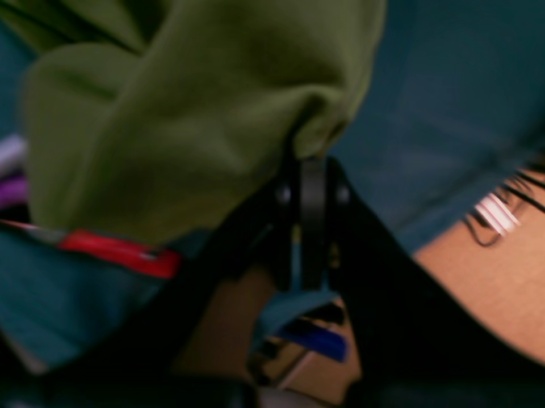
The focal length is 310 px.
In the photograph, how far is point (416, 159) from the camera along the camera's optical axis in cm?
17.0

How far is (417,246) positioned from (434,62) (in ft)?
0.349

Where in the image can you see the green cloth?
(184,113)

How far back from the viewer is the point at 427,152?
0.168m

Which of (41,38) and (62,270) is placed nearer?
(41,38)

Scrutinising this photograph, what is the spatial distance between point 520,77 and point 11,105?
0.989 feet

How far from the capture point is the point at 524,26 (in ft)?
0.469

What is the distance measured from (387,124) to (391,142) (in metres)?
0.010

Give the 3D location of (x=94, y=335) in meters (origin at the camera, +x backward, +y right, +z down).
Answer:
(-0.238, -0.127, 0.096)

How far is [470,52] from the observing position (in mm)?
152

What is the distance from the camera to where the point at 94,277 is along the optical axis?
0.756 ft

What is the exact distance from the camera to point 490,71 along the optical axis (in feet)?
0.497

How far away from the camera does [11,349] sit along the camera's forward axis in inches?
10.45

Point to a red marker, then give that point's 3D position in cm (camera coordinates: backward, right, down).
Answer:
[120, 252], at (-20.5, -9.4, 3.1)

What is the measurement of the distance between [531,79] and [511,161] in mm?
44

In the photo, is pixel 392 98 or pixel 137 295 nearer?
pixel 392 98

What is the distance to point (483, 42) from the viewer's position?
0.149m

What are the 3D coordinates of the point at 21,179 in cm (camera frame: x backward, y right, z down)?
(-21.1, -15.5, -1.5)

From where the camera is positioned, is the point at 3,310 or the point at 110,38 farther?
the point at 3,310
